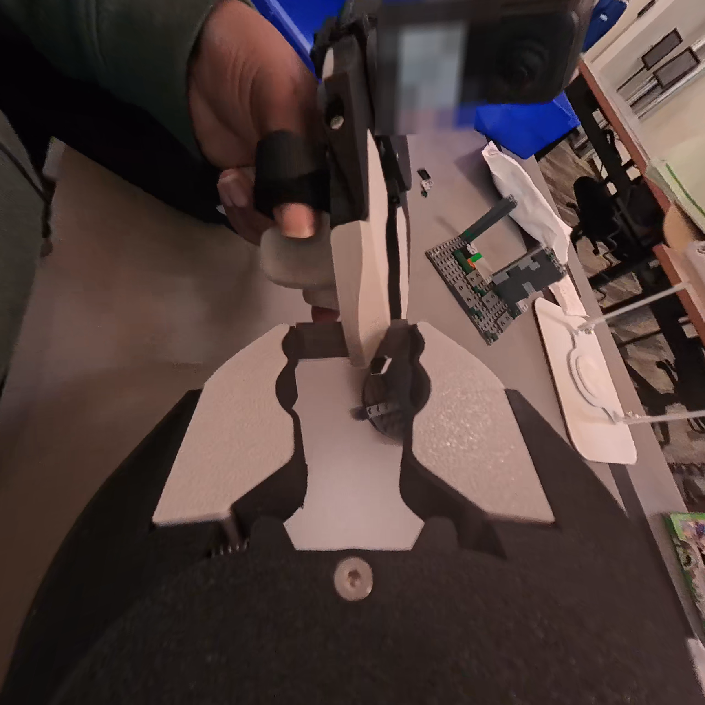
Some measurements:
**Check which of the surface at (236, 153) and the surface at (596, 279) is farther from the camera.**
surface at (596, 279)

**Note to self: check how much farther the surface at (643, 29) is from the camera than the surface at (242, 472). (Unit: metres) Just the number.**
3.457

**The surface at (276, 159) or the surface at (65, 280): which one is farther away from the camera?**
surface at (65, 280)

